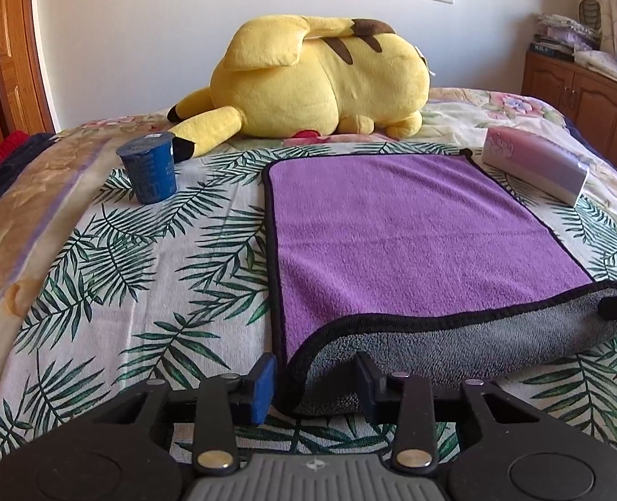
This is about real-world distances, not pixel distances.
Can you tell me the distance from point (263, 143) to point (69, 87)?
1.518 m

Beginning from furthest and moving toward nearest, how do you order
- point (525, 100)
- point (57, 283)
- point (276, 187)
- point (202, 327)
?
point (525, 100), point (276, 187), point (57, 283), point (202, 327)

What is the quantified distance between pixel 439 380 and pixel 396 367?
0.028m

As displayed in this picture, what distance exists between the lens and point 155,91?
1.380 meters

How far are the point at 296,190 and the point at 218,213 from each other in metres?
0.084

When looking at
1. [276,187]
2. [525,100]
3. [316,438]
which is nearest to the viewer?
[316,438]

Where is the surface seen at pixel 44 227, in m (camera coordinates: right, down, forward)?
(-0.346, -0.040, 0.342)

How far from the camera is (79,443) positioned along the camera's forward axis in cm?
5.3

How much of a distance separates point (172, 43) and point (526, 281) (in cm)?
163.0

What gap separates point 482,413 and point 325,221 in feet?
0.782

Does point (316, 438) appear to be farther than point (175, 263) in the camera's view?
No

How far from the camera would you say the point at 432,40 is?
1.355 meters

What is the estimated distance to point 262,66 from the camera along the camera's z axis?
45.1 centimetres

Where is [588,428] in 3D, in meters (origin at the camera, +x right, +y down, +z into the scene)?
(0.170, 0.102, 0.127)

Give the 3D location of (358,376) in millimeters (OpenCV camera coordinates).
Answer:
(20, 50, 126)

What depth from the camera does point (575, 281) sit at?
23.2 cm

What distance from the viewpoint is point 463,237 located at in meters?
0.279

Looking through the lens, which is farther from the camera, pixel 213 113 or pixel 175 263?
pixel 213 113

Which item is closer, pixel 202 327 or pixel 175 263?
pixel 202 327

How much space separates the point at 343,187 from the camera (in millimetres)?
353

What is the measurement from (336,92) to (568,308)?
1.555 ft

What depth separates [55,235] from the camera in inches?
13.01

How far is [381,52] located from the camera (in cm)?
50.4
